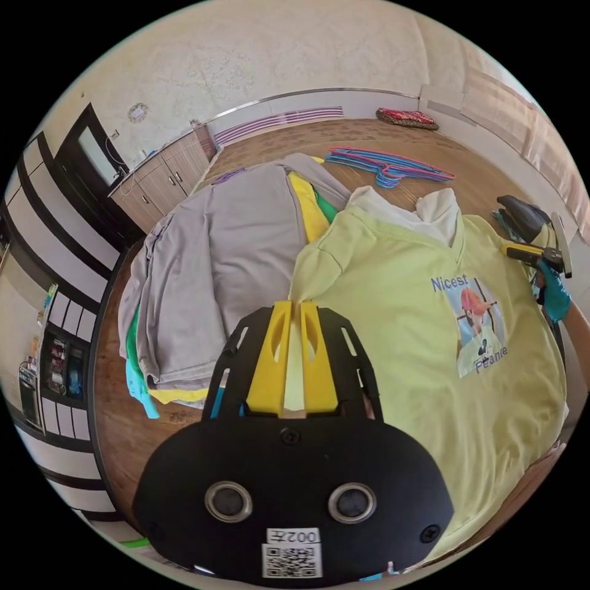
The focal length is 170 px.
From this vantage point, how far off is the point at (251, 244) (mm)? Leave out the unit. 297
Would you say the point at (284, 169) or the point at (208, 314) is farther from the camera? point at (284, 169)
camera to the point at (227, 261) distance pls
In mm, please. Leave out the unit. 287
What's the camera's distance to the point at (179, 270) (mm)? Leave out the unit. 314
Tell me how far into the scene the point at (169, 385) sits, measured from the camera. In mm, please. Leave out the unit. 240
how far away is the point at (208, 314) from the point at (171, 368)
In mm, please. Leave out the unit. 130
Checking: how far is the point at (179, 270) from the point at (251, 244) (mm)? Leave out the unit. 172
what is distance of the point at (171, 368) to the camera
In mm, please. Leave out the unit. 240
